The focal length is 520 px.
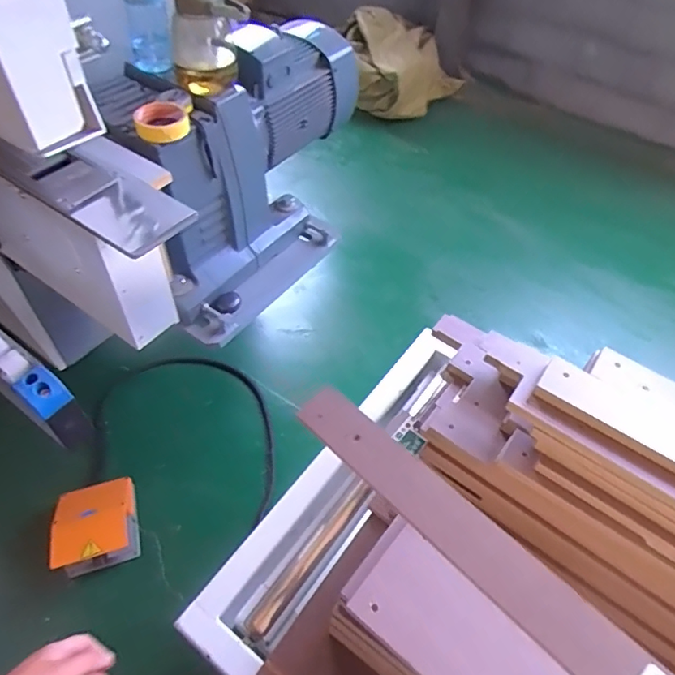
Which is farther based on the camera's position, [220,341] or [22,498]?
[22,498]

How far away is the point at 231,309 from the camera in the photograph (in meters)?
1.155

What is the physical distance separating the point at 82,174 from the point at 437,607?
0.826m

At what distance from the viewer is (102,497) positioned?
1.366 m

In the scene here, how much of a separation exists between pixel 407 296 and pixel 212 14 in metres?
1.382

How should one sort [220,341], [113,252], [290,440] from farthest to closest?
1. [290,440]
2. [220,341]
3. [113,252]

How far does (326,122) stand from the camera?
132.5 cm

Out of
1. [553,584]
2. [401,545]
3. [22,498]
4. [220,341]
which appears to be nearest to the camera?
[553,584]

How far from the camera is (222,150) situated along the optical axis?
3.336 feet

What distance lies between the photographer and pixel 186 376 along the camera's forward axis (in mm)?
1734

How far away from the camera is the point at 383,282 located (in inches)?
84.09

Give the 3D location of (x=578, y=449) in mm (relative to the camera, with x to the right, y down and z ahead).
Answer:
(301, 139, 648)

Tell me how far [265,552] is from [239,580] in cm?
5.6

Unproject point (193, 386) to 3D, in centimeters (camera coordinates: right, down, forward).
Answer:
(-48.0, 16.4, 173.2)

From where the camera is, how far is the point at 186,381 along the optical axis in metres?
1.731

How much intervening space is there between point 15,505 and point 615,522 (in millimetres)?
1977

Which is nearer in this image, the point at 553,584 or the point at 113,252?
the point at 553,584

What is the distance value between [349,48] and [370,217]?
0.835 metres

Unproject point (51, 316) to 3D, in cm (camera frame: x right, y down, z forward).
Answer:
(-84.0, -6.3, 152.6)

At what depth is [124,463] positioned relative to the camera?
5.796 feet

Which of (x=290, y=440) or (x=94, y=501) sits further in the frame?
(x=290, y=440)

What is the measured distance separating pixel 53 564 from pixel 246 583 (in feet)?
2.264

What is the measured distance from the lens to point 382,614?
543mm
